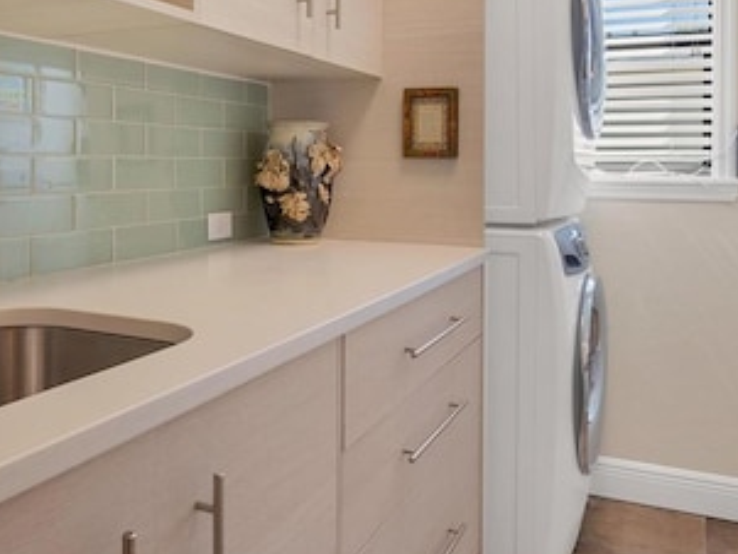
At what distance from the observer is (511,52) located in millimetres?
2163

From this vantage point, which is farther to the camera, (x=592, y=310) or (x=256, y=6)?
(x=592, y=310)

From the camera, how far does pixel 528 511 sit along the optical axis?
90.3 inches

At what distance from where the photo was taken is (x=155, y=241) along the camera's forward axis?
1.79m

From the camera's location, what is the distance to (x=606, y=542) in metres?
2.72

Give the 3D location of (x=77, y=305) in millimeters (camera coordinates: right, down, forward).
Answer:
(-446, 43, 1193)

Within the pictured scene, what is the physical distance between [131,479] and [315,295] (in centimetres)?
62

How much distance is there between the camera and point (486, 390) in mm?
2255

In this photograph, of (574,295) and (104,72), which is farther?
(574,295)

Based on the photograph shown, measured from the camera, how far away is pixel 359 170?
87.7 inches

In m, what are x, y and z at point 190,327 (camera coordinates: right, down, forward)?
(-0.24, 0.07, 1.06)

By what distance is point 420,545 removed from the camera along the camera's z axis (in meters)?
1.71

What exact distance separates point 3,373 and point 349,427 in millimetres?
530

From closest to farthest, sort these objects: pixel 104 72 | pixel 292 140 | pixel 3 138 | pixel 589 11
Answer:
pixel 3 138 → pixel 104 72 → pixel 292 140 → pixel 589 11

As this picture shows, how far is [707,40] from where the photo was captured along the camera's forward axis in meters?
2.84

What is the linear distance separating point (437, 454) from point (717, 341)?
1526 mm

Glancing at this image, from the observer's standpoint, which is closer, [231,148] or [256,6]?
[256,6]

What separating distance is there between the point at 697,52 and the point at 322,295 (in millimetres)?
2092

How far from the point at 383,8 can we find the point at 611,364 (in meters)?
1.58

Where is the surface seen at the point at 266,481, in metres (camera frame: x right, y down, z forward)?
(-0.13, 0.25, 1.01)

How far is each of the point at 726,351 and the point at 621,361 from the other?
0.33m

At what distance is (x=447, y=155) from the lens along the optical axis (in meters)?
2.13

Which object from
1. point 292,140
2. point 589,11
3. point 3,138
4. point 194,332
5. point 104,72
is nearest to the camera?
point 194,332
